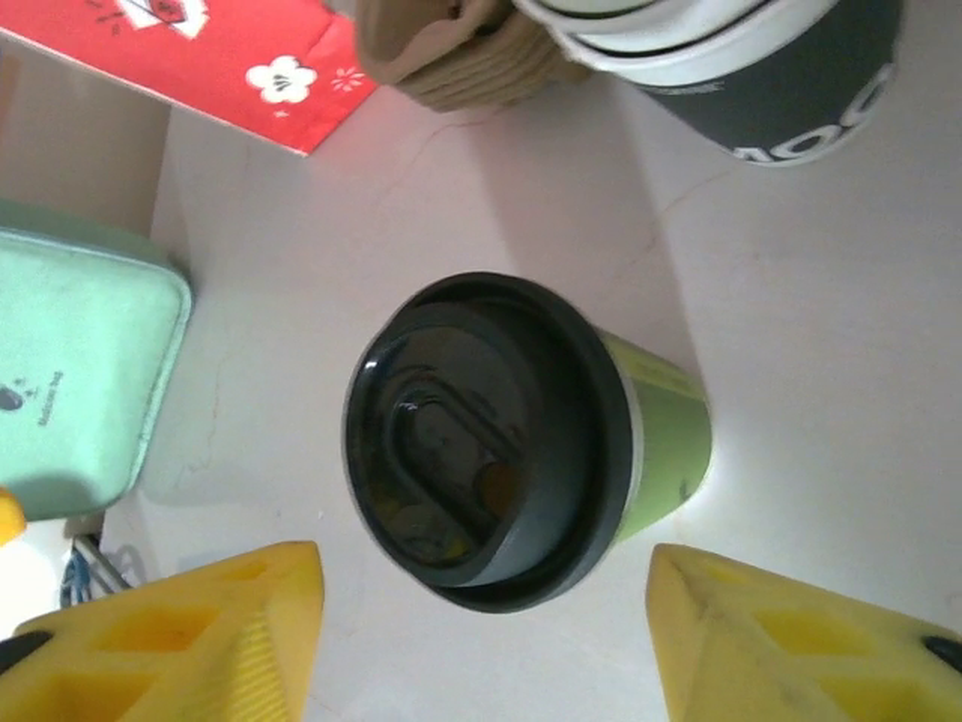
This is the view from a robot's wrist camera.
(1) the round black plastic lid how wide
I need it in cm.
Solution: Approx. 8.1cm
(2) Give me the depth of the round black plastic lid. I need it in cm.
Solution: Approx. 14.1cm
